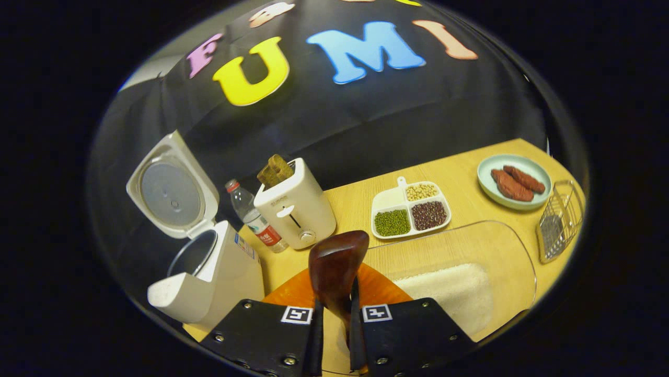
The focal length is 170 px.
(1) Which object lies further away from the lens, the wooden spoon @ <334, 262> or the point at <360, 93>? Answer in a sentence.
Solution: The point at <360, 93> is farther.
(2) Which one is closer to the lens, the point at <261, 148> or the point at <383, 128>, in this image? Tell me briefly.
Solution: the point at <383, 128>
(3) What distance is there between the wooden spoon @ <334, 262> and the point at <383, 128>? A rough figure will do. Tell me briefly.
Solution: Approximately 0.52 meters.
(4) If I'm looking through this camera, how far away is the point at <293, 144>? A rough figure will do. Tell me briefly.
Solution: About 0.55 meters.
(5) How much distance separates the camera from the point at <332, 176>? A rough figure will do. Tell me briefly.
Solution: 0.60 meters from the camera.
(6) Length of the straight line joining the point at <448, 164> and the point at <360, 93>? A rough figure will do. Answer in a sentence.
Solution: That's roughly 0.36 meters.
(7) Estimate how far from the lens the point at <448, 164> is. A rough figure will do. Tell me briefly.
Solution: Roughly 0.41 meters from the viewpoint.
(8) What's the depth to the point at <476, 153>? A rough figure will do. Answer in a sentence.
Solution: The camera is 0.38 meters from the point at <476, 153>.
